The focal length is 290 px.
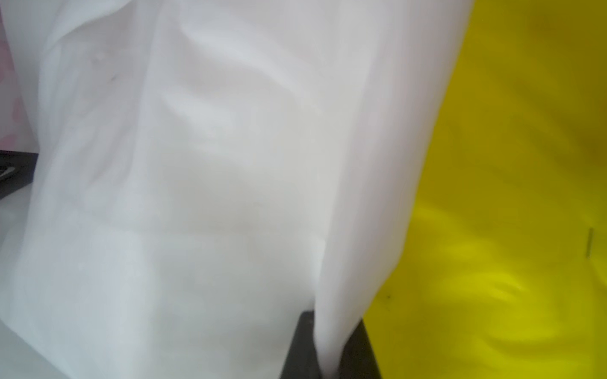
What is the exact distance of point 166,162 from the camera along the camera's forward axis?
95 mm

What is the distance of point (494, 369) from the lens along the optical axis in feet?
0.427

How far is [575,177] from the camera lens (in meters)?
0.123

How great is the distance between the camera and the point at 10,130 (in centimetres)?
40.4

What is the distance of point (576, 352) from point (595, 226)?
0.171ft

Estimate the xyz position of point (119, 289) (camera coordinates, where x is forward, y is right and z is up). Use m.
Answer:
(0.102, -0.060, -0.030)

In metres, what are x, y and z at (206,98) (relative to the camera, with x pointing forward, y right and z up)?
(0.091, -0.030, 0.027)

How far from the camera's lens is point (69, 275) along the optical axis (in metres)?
0.116

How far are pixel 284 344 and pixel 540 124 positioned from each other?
145mm

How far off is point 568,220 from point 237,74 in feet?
0.501

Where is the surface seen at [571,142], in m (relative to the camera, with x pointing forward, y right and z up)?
(0.123, 0.123, 0.020)

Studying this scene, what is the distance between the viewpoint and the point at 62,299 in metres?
0.117

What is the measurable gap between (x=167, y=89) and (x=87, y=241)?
61mm

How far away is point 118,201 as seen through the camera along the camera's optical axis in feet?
0.333

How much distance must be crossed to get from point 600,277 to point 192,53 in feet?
0.616

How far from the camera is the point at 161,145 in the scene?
0.096 metres

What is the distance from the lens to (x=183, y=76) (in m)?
0.094
